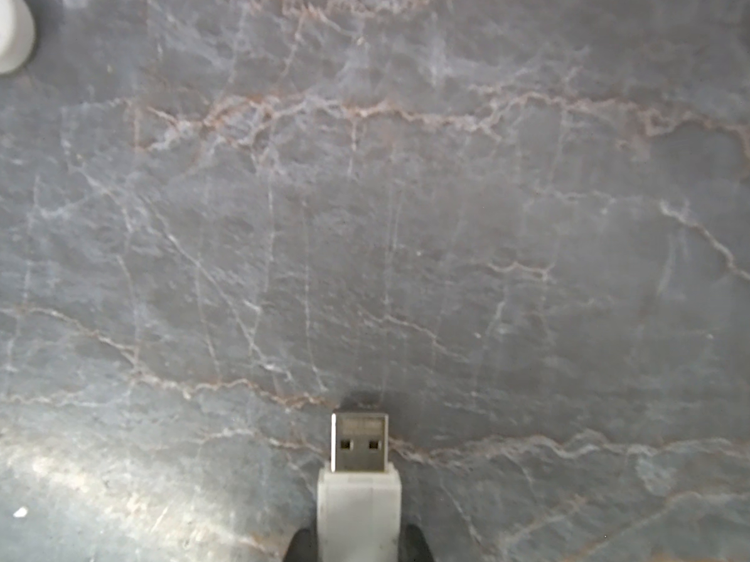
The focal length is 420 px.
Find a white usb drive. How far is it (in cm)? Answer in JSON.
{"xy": [358, 480], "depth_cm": 8.9}
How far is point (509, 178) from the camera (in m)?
0.091
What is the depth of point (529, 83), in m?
0.089
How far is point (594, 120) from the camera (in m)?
0.090
